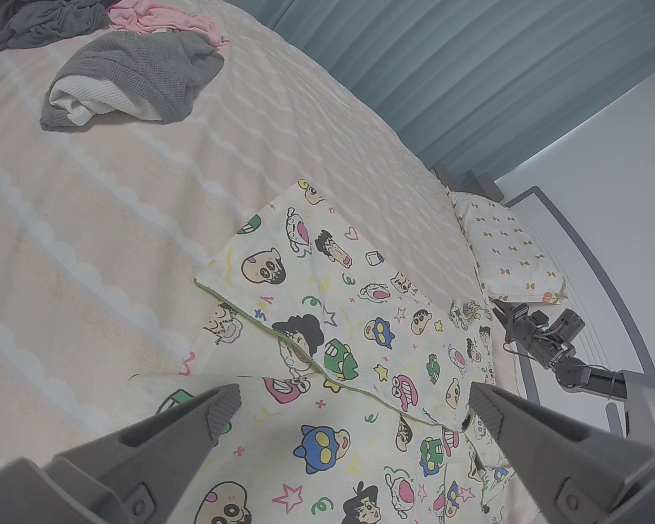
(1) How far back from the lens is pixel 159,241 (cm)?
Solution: 18.4
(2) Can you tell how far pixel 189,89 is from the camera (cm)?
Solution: 27.1
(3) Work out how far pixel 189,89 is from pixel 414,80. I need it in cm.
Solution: 133.3
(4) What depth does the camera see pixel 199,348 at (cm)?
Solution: 16.2
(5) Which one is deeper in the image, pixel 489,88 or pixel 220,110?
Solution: pixel 489,88
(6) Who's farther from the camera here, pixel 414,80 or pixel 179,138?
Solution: pixel 414,80
